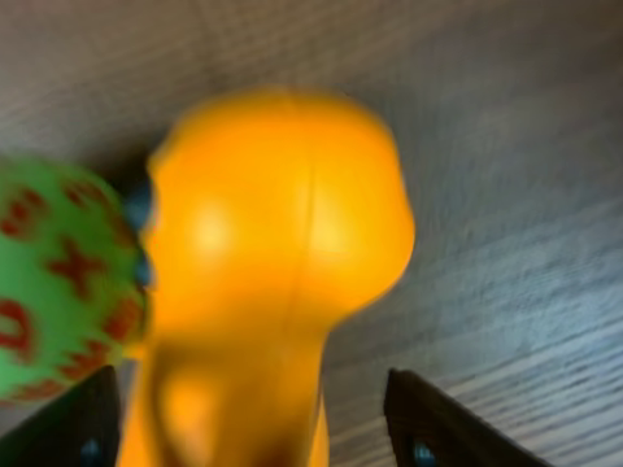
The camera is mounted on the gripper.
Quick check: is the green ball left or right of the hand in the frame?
Left.
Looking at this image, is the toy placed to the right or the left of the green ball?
Right.
